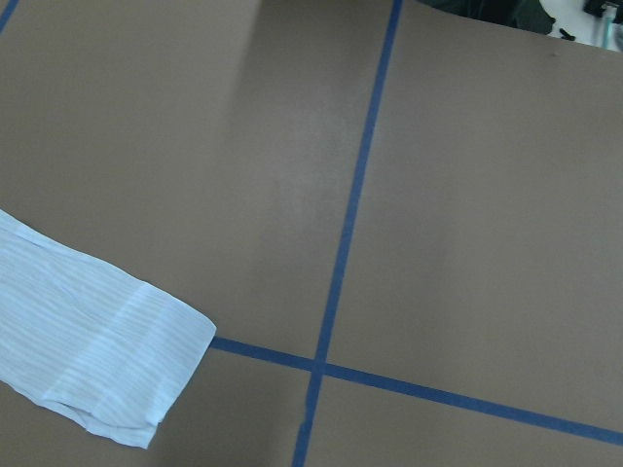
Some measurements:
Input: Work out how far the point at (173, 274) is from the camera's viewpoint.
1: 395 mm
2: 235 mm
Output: 1
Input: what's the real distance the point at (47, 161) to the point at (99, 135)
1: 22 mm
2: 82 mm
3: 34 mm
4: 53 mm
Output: 4
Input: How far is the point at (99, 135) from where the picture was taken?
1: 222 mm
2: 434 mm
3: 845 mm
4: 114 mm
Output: 2
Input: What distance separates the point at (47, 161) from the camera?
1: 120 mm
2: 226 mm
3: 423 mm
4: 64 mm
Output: 3
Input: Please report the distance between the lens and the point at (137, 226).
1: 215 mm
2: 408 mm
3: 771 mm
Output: 2
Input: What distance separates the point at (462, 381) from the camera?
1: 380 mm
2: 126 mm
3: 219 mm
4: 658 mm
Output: 1
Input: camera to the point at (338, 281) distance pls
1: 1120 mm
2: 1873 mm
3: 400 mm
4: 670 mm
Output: 3
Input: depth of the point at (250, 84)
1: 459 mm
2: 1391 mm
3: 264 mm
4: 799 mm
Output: 1
